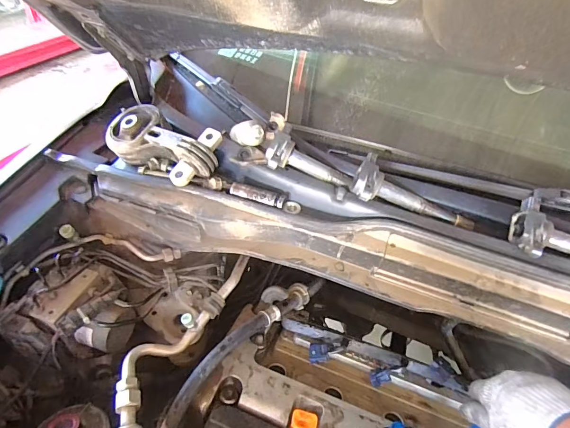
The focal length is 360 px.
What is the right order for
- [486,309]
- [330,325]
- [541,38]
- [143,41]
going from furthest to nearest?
[330,325] > [143,41] > [486,309] > [541,38]

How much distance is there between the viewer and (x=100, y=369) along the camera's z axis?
0.619 metres

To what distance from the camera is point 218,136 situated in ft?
1.804

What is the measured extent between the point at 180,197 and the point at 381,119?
338 millimetres

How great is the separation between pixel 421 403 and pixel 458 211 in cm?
30.3

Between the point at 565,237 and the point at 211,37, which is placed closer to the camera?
the point at 565,237

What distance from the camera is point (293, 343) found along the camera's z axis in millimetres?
609

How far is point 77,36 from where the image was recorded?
1.850 feet

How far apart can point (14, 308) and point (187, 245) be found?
9.48 inches

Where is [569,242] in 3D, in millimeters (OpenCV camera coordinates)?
(343, 35, 439)

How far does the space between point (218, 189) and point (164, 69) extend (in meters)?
0.345

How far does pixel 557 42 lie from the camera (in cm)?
28.1

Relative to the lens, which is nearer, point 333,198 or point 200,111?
point 333,198

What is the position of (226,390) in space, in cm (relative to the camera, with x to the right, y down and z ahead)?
(-8.5, 25.6, 52.7)

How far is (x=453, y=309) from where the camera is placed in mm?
491

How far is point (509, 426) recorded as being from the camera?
40.2 cm

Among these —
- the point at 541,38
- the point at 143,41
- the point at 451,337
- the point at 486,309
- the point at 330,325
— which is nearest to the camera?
the point at 541,38

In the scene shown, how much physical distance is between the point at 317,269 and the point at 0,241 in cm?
44.6

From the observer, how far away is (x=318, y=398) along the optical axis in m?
0.522

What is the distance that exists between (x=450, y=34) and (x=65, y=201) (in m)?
0.570

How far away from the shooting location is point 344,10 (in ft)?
1.181

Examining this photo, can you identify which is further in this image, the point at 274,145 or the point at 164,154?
the point at 164,154

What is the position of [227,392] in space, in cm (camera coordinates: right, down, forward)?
(-8.4, 25.7, 52.5)
